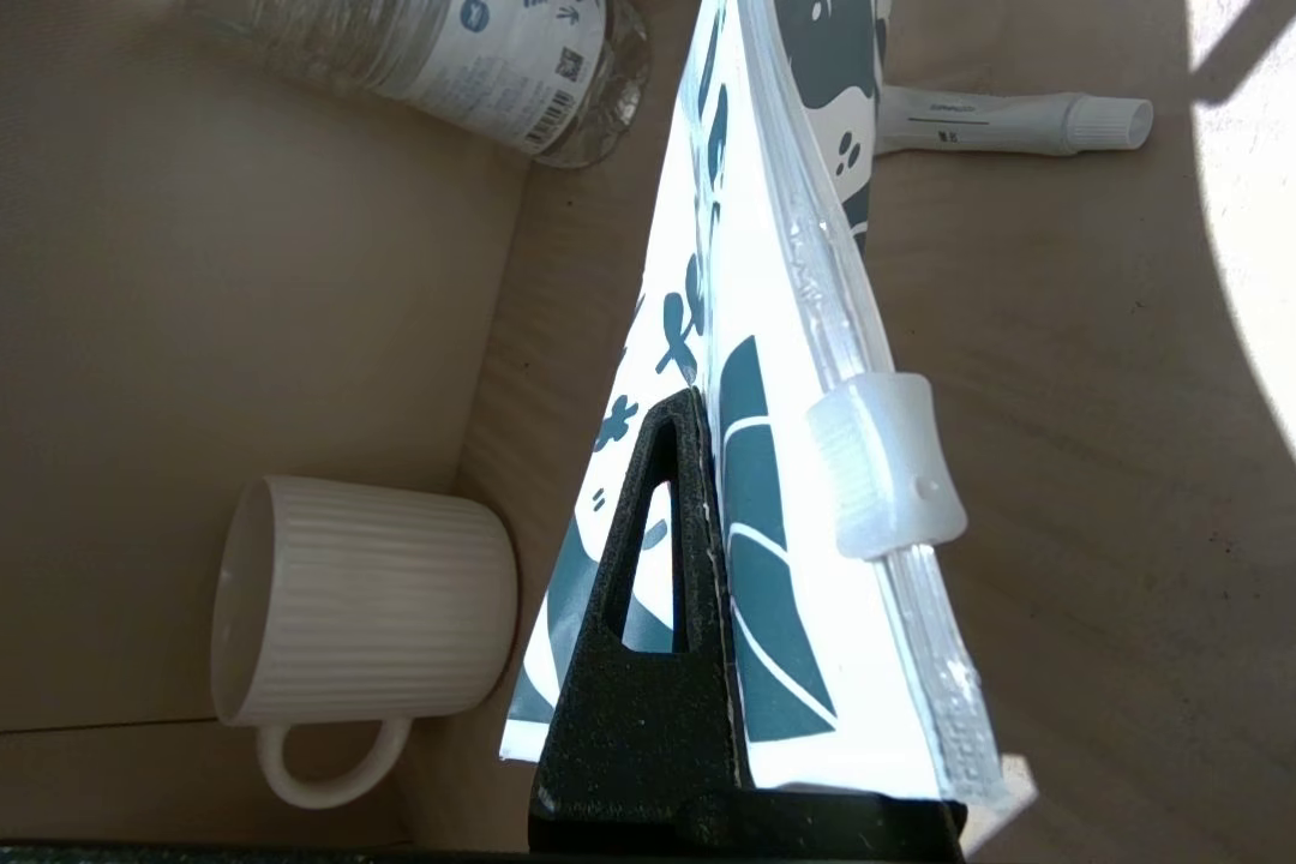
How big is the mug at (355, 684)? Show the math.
True span ≈ 12.5 cm
Opposite edges: (340, 805), (381, 488)
Span in the image = √((381 - 340)² + (805 - 488)²) = 320 px
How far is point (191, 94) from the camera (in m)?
0.290
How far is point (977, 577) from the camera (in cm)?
16.6
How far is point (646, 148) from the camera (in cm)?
29.1
